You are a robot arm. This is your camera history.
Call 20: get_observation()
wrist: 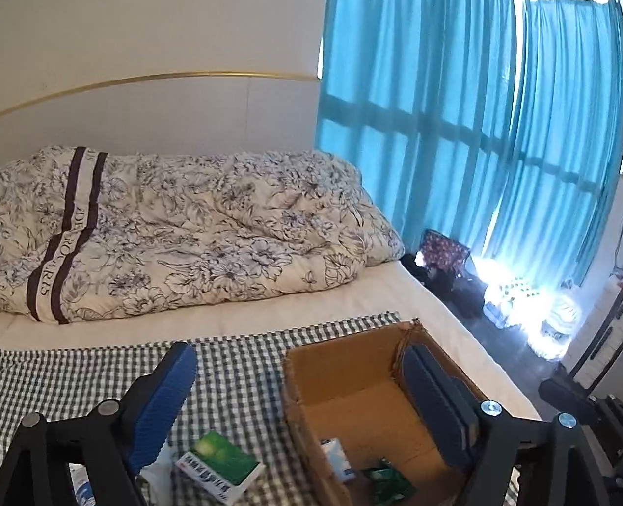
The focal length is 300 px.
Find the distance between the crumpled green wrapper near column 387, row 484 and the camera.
In this image, the depth of the crumpled green wrapper near column 387, row 484 is roughly 31.5 centimetres.
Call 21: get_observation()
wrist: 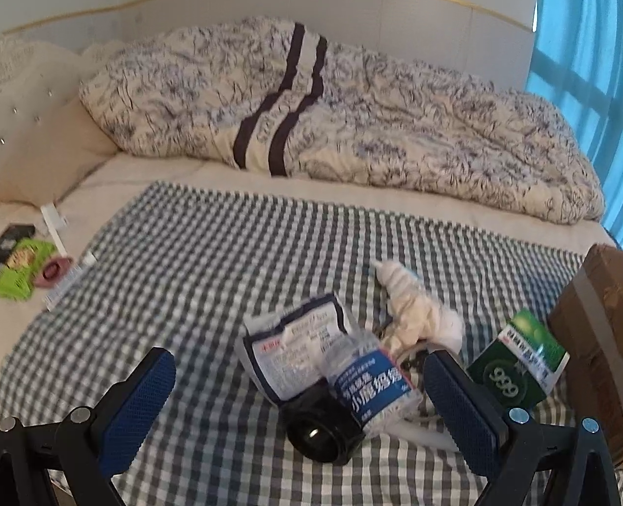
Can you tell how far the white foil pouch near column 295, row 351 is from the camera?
From where the picture was taken, the white foil pouch near column 295, row 351 is about 28.8 centimetres away.
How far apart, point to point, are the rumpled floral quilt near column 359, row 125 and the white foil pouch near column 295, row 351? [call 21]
Between the rumpled floral quilt near column 359, row 125 and the white foil pouch near column 295, row 351, the distance is 63.1 centimetres.
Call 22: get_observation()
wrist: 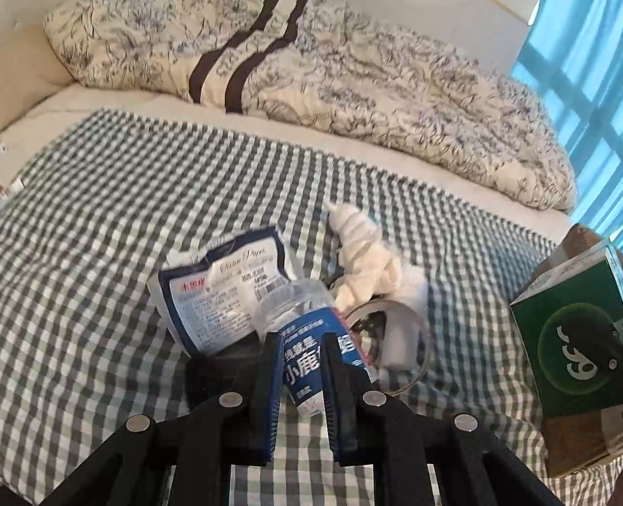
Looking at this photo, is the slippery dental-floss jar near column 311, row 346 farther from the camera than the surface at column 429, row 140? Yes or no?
no
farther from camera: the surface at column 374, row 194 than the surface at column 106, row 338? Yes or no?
yes
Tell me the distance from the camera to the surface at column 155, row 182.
The distance between the camera and the surface at column 155, row 182 comes out to 34.9 centimetres.
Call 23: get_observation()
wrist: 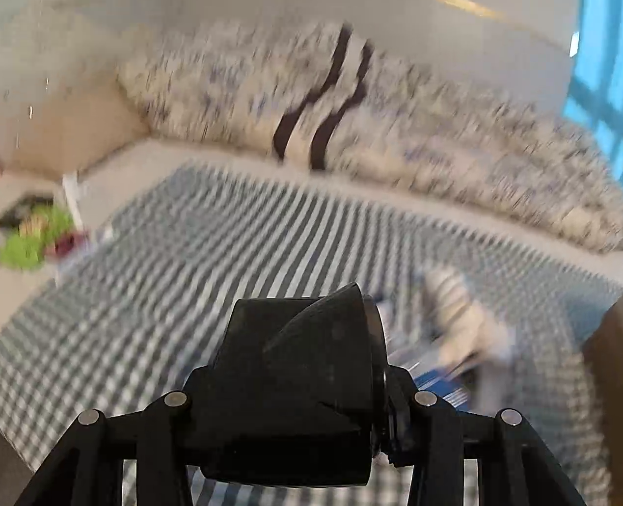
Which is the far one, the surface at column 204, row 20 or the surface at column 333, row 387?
Given the surface at column 204, row 20 and the surface at column 333, row 387, the farther one from the lens is the surface at column 204, row 20.
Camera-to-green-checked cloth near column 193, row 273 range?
From the look of it, the green-checked cloth near column 193, row 273 is 35.3 centimetres from the camera.
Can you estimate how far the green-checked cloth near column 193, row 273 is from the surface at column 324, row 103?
Taking depth into account, the surface at column 324, row 103 and the green-checked cloth near column 193, row 273 are 58.7 centimetres apart.
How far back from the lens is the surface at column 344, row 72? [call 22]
Relative to the camera, the surface at column 344, row 72 sits at a depth of 67.2 centimetres.
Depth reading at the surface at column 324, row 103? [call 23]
The surface at column 324, row 103 lies at roughly 72.6 centimetres from the camera.
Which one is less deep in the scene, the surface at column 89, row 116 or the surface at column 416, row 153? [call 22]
Between the surface at column 89, row 116 and the surface at column 416, row 153, the one more in the foreground is the surface at column 89, row 116.
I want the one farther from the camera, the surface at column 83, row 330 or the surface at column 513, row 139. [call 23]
Looking at the surface at column 83, row 330 and the surface at column 513, row 139, the one further back is the surface at column 513, row 139.
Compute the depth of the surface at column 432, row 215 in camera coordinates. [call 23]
Looking through the camera, the surface at column 432, row 215 is about 52.7 centimetres away.
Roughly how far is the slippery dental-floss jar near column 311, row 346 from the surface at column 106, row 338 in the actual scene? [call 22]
In the real scene, the slippery dental-floss jar near column 311, row 346 and the surface at column 106, row 338 are separated by 17.6 centimetres, point to point.
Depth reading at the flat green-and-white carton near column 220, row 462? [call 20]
The distance from the camera to the flat green-and-white carton near column 220, row 462 is 30.2 centimetres.
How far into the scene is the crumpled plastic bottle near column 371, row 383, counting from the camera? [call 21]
From the look of it, the crumpled plastic bottle near column 371, row 383 is 22.9 centimetres from the camera.
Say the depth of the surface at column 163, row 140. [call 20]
The distance between the camera and the surface at column 163, row 140 comes out to 116.5 centimetres.
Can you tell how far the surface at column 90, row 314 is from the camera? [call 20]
Seen from the camera, the surface at column 90, row 314 lies at a depth of 57.3 centimetres.
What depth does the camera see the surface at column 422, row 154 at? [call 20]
The distance between the camera and the surface at column 422, row 154 comes out to 176.5 centimetres.
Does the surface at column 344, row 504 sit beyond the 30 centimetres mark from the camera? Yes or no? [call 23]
no
